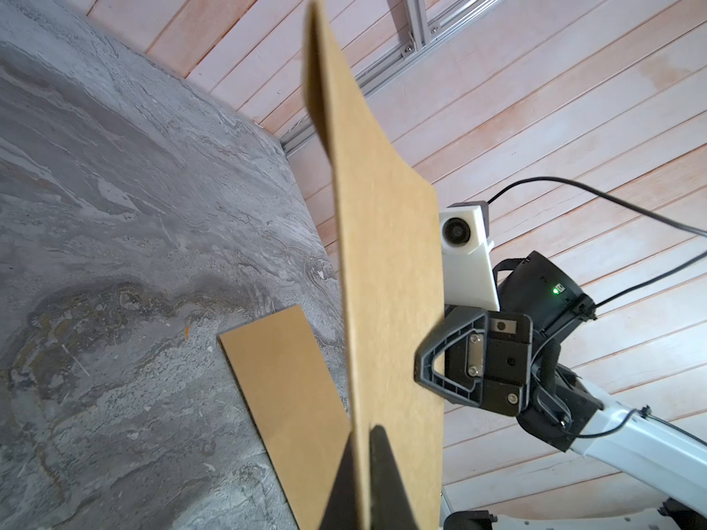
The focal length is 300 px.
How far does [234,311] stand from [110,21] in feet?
1.27

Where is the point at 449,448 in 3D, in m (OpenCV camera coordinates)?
(0.226, 0.401, 0.676)

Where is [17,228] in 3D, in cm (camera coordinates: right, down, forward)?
(-23.1, -2.4, 21.7)

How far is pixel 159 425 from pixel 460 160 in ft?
2.18

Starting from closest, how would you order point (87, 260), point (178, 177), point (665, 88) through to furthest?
point (87, 260) < point (178, 177) < point (665, 88)

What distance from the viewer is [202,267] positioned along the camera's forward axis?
1.122 feet

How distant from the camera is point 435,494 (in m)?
0.16

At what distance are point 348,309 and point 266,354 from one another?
31.5 cm

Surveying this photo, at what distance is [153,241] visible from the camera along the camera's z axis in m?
0.30

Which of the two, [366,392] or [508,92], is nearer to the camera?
[366,392]

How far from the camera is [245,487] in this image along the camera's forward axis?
0.27 m

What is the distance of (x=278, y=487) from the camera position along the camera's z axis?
0.30 meters

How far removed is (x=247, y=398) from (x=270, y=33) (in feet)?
1.75

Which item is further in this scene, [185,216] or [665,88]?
[665,88]

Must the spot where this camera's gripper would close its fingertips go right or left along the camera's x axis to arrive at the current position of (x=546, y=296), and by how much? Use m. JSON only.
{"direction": "right", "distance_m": 0.170}

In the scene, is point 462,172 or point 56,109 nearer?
point 56,109

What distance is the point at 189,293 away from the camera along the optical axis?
0.31 meters

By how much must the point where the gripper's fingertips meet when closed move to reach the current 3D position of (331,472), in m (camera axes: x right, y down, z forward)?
(-0.032, 0.196, 0.281)

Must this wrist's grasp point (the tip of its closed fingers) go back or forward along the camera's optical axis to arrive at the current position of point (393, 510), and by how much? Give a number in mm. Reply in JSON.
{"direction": "back", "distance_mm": 33}

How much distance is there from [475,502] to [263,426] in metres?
0.62

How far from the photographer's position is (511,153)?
2.043ft

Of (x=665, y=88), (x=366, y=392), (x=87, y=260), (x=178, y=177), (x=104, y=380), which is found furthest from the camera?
(x=665, y=88)

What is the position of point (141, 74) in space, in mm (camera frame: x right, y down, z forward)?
(-268, -226, 394)

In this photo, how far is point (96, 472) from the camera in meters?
0.19

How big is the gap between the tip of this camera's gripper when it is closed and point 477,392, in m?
0.14

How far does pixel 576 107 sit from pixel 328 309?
0.62 metres

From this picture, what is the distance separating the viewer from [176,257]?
319 millimetres
